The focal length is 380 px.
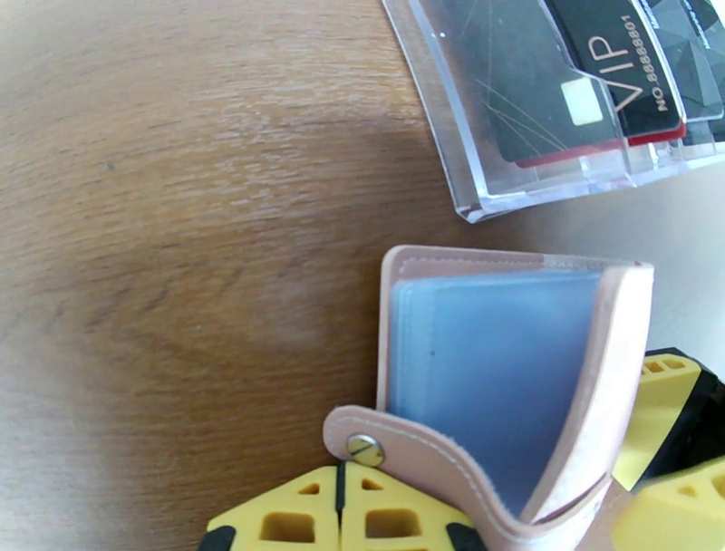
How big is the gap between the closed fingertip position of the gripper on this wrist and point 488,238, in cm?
6.9

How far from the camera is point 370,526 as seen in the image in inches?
2.67

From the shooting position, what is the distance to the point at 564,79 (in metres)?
0.063

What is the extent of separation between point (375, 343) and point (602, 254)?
3.61 inches

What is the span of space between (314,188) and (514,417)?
6.6cm

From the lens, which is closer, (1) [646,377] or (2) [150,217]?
(2) [150,217]

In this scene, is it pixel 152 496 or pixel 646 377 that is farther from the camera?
pixel 646 377

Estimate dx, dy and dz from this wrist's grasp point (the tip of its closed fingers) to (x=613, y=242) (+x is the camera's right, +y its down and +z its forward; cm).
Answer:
(9.6, -6.4, 2.4)

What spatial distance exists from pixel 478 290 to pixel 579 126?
4.4cm

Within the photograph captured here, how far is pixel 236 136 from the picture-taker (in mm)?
70

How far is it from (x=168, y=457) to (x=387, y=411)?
5.0 cm

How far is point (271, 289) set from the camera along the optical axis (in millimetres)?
76

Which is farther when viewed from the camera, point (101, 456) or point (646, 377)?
point (646, 377)

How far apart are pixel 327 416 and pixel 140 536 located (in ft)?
0.197

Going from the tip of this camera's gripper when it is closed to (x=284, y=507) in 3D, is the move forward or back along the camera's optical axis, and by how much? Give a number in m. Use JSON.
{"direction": "back", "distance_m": 0.022}

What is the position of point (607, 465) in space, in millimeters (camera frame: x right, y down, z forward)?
(61, 42, 64)

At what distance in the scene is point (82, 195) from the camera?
0.199 ft

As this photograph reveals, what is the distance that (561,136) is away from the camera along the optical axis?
0.228 feet

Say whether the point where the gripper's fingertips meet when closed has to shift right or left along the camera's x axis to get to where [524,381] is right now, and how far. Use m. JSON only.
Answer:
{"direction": "right", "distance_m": 0.036}

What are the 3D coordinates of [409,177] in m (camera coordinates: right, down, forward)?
(0.014, -0.024, 0.083)

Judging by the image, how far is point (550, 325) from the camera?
0.072m

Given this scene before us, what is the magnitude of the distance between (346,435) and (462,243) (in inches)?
2.06

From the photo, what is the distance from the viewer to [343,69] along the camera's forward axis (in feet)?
0.250

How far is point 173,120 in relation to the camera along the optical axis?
66 mm

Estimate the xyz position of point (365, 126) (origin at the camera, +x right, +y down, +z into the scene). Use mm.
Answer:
(4, -35, 79)
